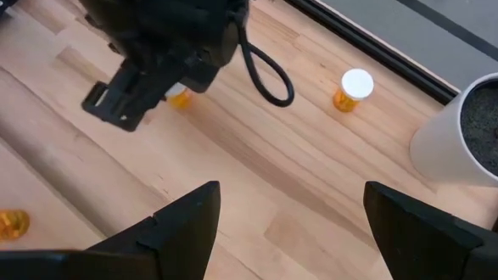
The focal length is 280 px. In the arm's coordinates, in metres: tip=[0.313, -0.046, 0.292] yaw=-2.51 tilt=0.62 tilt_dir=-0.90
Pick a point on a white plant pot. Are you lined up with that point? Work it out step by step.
White plant pot: pixel (485, 130)
Going straight down, the gripper lands at: (281, 210)
Error right in the image ≈ 0.235 m
Error up in the image ≈ 0.087 m
Image right, in the arm's axes = (cos(yaw), sin(yaw)) = (cos(-2.51), sin(-2.51)) = (-0.807, -0.590)
Image up, in the arm's axes = (-sin(yaw), cos(yaw)) = (0.590, -0.807)
Move = error right × image right + error up × image up = 0.235 × (-0.807, -0.590) + 0.087 × (0.590, -0.807) = (-0.138, -0.209) m
New position = tip + move = (0.313, -0.046) + (-0.138, -0.209) = (0.175, -0.255) m
Length of the move = √((-0.138)² + (-0.209)²) = 0.250 m
Lined up (within 0.02 m)? 0.250 ≥ 0.02, so no
